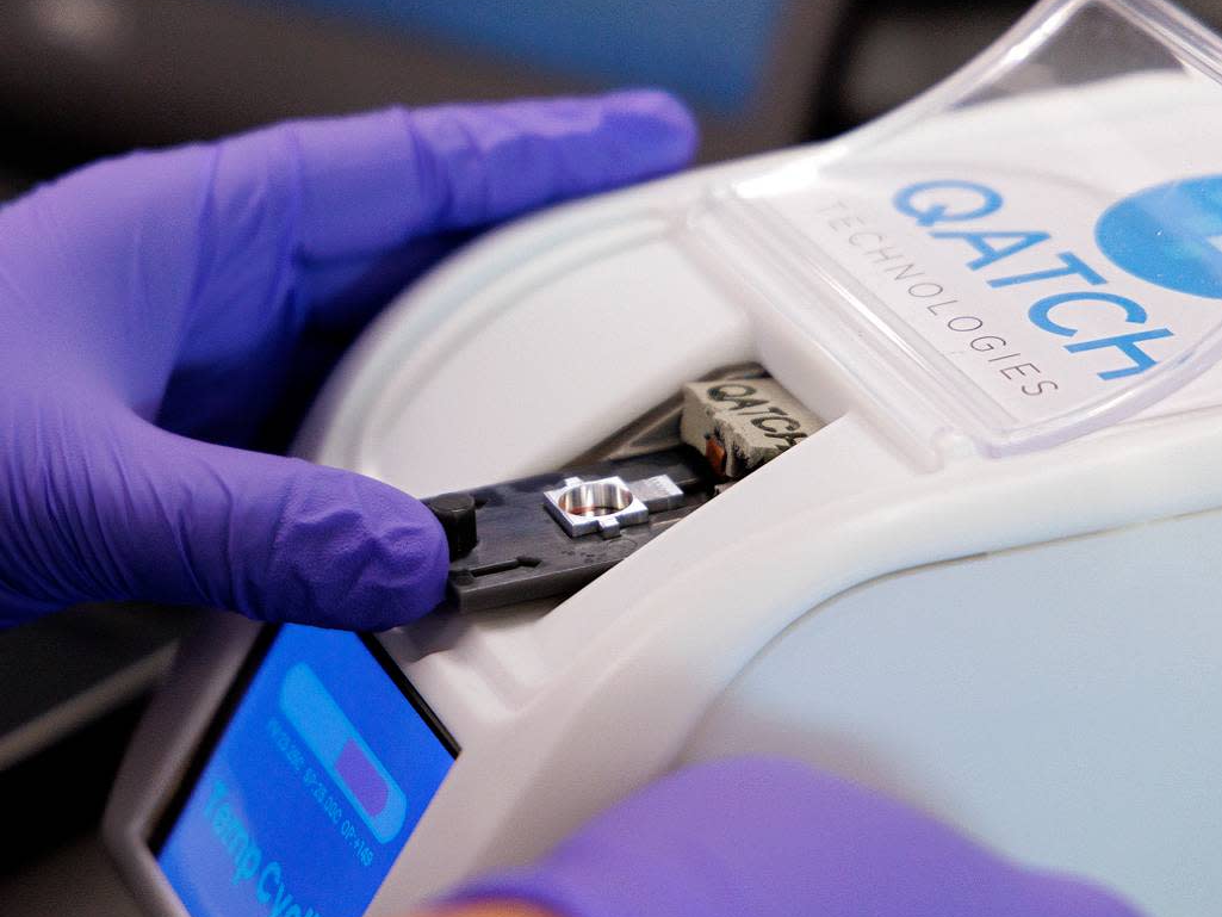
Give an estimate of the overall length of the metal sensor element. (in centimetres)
Probably 1.8 cm.

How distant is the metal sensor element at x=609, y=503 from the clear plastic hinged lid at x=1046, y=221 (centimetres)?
roughly 8.2 cm

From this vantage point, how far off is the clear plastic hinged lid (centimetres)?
About 36.4 cm from the camera.

